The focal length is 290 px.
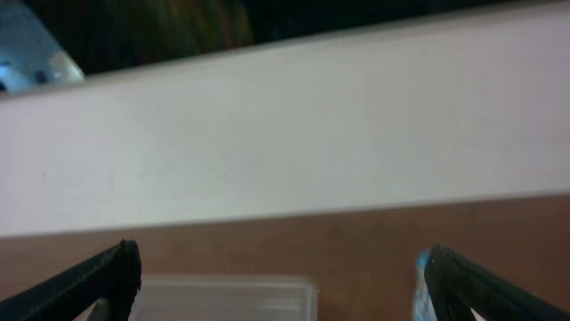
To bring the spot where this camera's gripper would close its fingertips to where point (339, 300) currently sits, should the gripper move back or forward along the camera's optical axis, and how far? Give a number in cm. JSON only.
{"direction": "forward", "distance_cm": 33.8}

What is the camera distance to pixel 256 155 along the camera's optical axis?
62.3 centimetres

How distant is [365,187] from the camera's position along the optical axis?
61.9 centimetres

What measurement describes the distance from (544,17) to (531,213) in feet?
1.17

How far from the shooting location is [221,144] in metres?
0.62

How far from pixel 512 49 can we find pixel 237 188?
59.4 centimetres

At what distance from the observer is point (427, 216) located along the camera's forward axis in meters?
0.60

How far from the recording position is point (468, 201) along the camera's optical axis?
0.61 m

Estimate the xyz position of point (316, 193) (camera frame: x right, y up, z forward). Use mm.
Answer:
(75, -76, 636)

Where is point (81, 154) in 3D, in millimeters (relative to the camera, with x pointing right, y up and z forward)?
(-473, 10, 674)

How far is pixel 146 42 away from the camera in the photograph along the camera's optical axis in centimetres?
59.7

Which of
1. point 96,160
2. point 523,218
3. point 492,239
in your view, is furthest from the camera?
point 96,160

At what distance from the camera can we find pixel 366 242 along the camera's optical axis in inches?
21.55

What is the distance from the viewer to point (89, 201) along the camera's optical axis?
0.71 metres

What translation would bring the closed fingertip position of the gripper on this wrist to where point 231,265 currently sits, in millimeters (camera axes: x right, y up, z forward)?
(-96, -164, 446)

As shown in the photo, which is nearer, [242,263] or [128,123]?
[242,263]

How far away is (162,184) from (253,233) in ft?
0.80

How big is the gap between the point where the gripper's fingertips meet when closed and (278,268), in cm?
44.7

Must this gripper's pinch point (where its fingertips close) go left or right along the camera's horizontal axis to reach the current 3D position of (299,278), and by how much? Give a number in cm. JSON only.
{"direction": "right", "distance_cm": 2.9}

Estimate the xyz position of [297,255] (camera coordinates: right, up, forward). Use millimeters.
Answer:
(29, -180, 539)

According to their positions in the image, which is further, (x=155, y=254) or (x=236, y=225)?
(x=236, y=225)

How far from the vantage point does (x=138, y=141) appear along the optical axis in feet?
2.12

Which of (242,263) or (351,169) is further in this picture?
(351,169)

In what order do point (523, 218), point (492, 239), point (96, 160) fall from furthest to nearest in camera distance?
point (96, 160)
point (523, 218)
point (492, 239)

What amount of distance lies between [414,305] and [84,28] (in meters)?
0.80

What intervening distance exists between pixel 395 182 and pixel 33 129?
2.728 feet

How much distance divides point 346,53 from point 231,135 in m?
0.28
